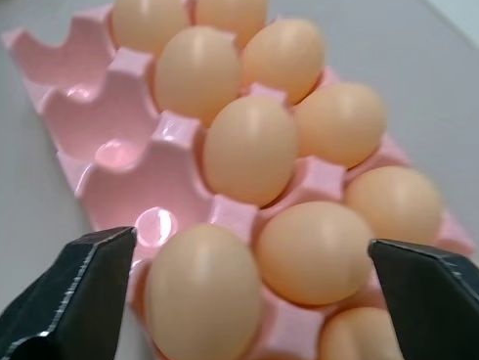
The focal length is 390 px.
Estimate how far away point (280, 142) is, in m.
0.15
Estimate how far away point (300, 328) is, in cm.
12.9
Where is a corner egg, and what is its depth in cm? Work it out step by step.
Pixel: (196, 74)
Opposite edges: (183, 114), (216, 30)
Size in the image = sqrt((216 - 183)**2 + (114 - 30)**2) = 90 px
Actual size ~ 4.1 cm
Distance from the camera = focal length * actual size / size in the image = 390 * 4.1 / 90 = 17.8 cm
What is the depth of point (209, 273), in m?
0.12
